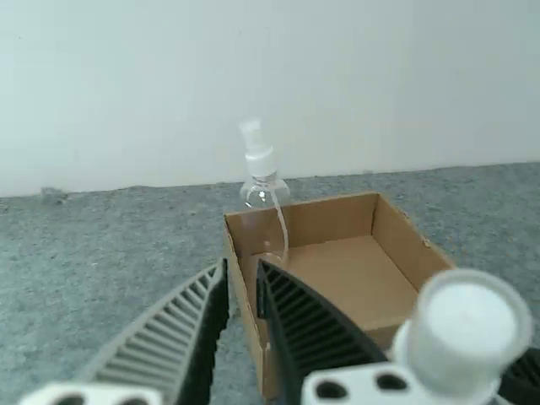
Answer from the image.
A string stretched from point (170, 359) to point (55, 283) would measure 16.8 inches.
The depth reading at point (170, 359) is 3.3 inches.
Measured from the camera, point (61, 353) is 14.8 inches away.
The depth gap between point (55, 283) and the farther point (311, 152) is 6.5 inches.
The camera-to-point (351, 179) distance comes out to 24.3 inches.
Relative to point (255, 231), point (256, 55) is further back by 2.8 inches.
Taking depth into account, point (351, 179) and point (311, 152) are 3.1 inches apart.
